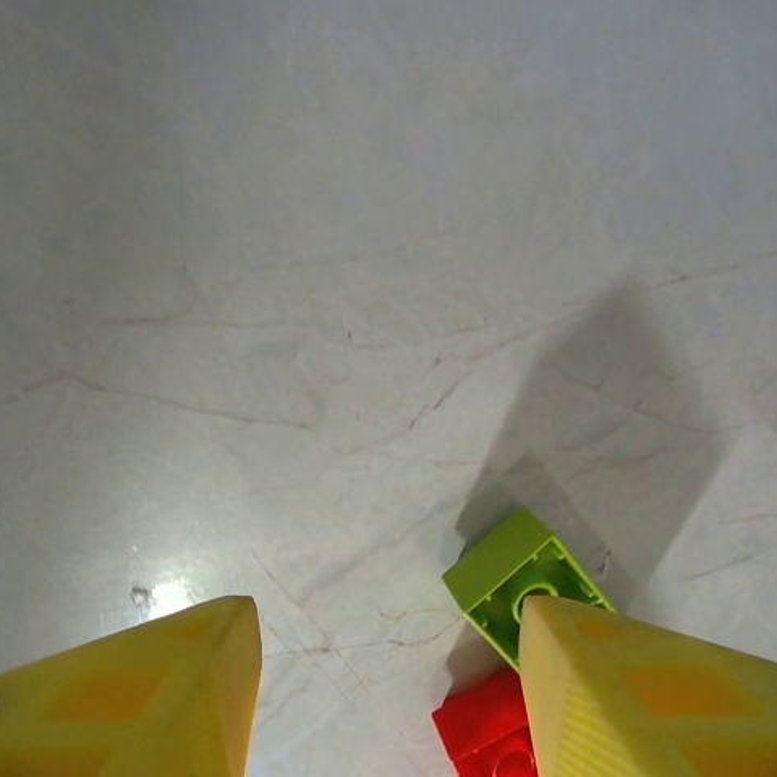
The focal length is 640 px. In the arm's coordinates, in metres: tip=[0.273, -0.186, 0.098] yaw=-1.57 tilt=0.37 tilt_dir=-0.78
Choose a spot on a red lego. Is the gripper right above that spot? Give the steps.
Red lego: pixel (481, 721)
Spot straight below the gripper: (307, 467)
Error right in the picture: about 0.046 m
Error up in the picture: about -0.076 m
Picture right, in the arm's axes = (cos(yaw), sin(yaw)) = (cos(-1.57), sin(-1.57)) = (0.001, -1.000)
Picture up, in the arm's axes = (-sin(yaw), cos(yaw)) = (1.000, 0.001)
Move = error right * picture right + error up * picture up = 0.046 * (0.001, -1.000) + (-0.076) * (1.000, 0.001) = (-0.076, -0.046) m
New position = tip + move = (0.273, -0.186) + (-0.076, -0.046) = (0.197, -0.232) m
Distance to move = sqrt((-0.076)^2 + (-0.046)^2) = 0.089 m
Lined up (within 0.02 m)? 0.089 >= 0.02, so no
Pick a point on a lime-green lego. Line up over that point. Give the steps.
Lime-green lego: pixel (520, 559)
Spot straight below the gripper: (307, 467)
Error right in the picture: about 0.052 m
Error up in the picture: about -0.023 m
Picture right, in the arm's axes = (cos(yaw), sin(yaw)) = (cos(-1.57), sin(-1.57)) = (0.001, -1.000)
Picture up, in the arm's axes = (-sin(yaw), cos(yaw)) = (1.000, 0.001)
Move = error right * picture right + error up * picture up = 0.052 * (0.001, -1.000) + (-0.023) * (1.000, 0.001) = (-0.023, -0.052) m
New position = tip + move = (0.273, -0.186) + (-0.023, -0.052) = (0.250, -0.238) m
Distance to move = sqrt((-0.023)^2 + (-0.052)^2) = 0.057 m
Lined up to begin with (within 0.02 m)? 0.057 >= 0.02, so no
